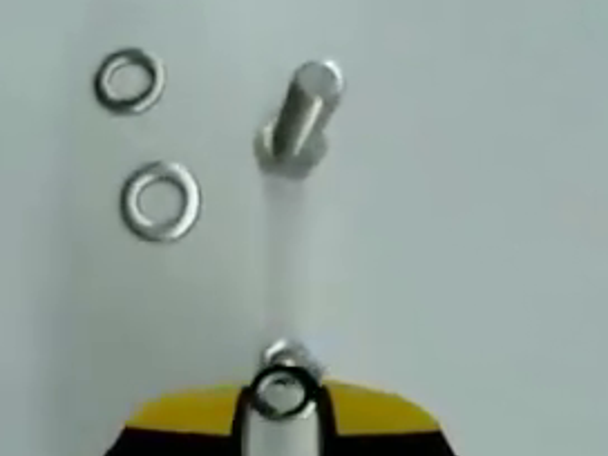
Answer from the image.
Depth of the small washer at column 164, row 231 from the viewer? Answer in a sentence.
It's 20.4cm away.
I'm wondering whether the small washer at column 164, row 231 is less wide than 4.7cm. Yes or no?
Yes.
